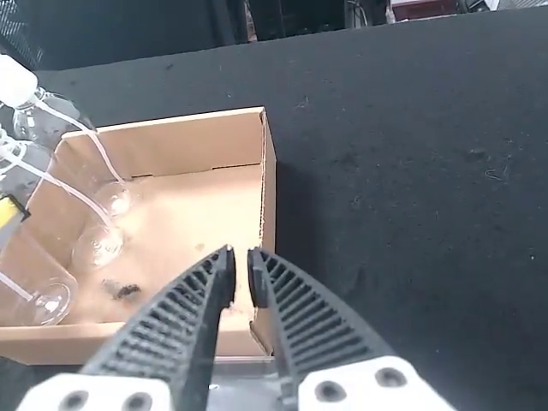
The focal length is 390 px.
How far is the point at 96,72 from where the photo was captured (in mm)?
422

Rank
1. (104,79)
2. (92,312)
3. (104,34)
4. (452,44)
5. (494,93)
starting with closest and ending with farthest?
(92,312) < (494,93) < (452,44) < (104,79) < (104,34)

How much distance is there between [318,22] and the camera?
1476 millimetres

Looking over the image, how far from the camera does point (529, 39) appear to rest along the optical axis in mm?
317

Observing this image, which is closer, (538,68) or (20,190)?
(20,190)

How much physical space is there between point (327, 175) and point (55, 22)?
26.54 inches

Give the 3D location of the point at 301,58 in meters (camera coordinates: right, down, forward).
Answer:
(0.030, -0.133, 0.363)

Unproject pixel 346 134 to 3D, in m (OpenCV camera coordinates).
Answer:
(0.059, -0.050, 0.296)

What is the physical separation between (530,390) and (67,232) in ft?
0.932

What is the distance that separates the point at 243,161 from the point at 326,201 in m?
0.070

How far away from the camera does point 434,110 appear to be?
0.293 metres

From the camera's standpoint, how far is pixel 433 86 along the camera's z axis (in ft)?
1.009

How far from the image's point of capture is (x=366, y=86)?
32.4 cm

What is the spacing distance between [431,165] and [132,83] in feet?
0.974

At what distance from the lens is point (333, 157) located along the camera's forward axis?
0.286 metres

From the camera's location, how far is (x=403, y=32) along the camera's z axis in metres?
0.355

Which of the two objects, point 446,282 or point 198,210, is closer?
point 446,282

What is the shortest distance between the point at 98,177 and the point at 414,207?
0.756 ft

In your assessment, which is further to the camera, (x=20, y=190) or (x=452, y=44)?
(x=452, y=44)

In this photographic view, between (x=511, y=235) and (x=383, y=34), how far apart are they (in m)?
0.222

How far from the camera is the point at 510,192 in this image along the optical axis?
9.50 inches

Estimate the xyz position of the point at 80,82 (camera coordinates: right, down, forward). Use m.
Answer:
(-0.201, -0.126, 0.417)

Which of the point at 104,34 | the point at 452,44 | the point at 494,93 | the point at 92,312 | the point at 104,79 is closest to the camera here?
the point at 92,312
